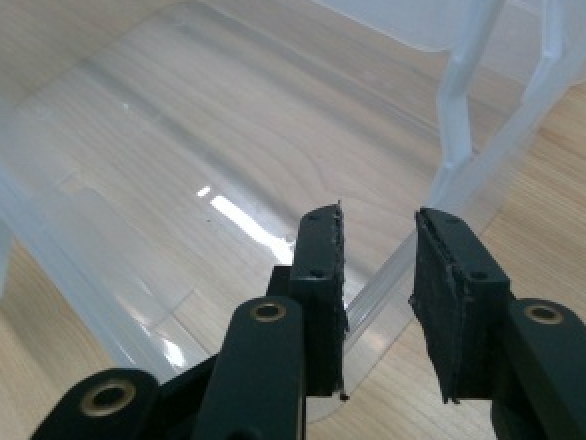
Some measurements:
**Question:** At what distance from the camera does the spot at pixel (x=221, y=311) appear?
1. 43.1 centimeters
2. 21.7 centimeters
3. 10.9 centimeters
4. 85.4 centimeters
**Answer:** 2. 21.7 centimeters

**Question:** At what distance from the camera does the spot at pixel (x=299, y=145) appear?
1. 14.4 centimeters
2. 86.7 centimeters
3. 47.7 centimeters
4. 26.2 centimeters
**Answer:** 4. 26.2 centimeters

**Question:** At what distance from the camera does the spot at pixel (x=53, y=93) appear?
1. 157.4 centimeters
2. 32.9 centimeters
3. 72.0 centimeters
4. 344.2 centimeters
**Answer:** 2. 32.9 centimeters

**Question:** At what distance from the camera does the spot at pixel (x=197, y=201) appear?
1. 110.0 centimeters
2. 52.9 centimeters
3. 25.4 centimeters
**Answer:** 3. 25.4 centimeters

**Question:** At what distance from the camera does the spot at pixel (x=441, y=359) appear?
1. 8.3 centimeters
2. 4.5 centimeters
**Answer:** 1. 8.3 centimeters

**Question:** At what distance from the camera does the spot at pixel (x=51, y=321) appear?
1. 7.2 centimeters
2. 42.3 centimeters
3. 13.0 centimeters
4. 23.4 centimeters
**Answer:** 4. 23.4 centimeters

